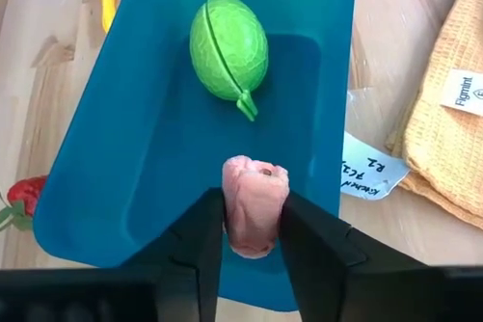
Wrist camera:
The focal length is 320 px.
[request] When the teal tub at (x=112, y=168) is moved to the red strawberry at (x=21, y=196), does it go right or left in the photo?
[reply] Left.
[request] which direction should the gripper slide sideways so it gets farther from the orange-yellow cloth at (x=469, y=158)?
[reply] Left.
[request] For moving the bright green fruit at (x=228, y=45) to the red strawberry at (x=21, y=196), state the direction in the image: up or down.
[reply] Down.
[request] Keeping the bright green fruit at (x=228, y=45) where it is, which way must the teal tub at (x=112, y=168) be moved to reach it, right or left?
[reply] Right.
